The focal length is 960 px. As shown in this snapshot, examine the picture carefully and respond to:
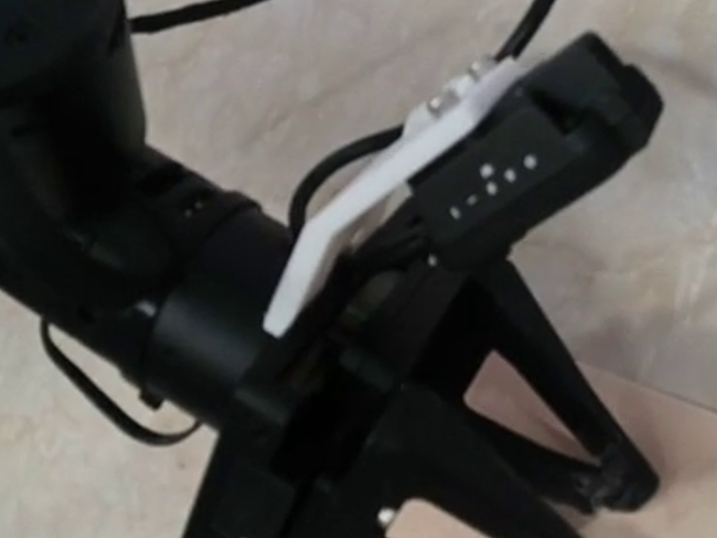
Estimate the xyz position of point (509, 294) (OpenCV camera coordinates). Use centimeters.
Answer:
(4.0, 0.7, 25.1)

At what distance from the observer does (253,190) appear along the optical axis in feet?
1.411

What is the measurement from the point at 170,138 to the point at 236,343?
0.286 meters

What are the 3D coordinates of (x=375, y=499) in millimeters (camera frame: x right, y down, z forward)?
(4, 51, 210)

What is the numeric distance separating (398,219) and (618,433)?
84 millimetres

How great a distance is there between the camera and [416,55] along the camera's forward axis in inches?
15.68

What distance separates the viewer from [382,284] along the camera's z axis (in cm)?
23.4

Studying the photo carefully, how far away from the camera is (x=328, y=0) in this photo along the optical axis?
0.454 m

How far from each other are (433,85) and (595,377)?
0.151 metres

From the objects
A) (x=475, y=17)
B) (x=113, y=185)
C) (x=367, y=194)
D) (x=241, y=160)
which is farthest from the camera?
(x=241, y=160)

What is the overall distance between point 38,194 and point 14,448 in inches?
12.16

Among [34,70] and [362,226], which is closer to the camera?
[34,70]

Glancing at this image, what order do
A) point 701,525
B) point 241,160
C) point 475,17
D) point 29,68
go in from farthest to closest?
1. point 241,160
2. point 475,17
3. point 701,525
4. point 29,68

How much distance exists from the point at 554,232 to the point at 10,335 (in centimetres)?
33.3

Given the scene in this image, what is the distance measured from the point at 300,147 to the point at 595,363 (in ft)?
0.607

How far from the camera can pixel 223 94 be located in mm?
478

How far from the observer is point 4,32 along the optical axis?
0.567 feet

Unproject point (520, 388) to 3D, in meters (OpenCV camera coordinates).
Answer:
(0.052, 0.038, 0.303)

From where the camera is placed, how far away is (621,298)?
0.293 meters

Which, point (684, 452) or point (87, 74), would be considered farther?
point (684, 452)

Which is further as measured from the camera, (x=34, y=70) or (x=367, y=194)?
(x=367, y=194)

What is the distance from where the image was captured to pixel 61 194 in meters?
0.207

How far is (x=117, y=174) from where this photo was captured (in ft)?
0.718
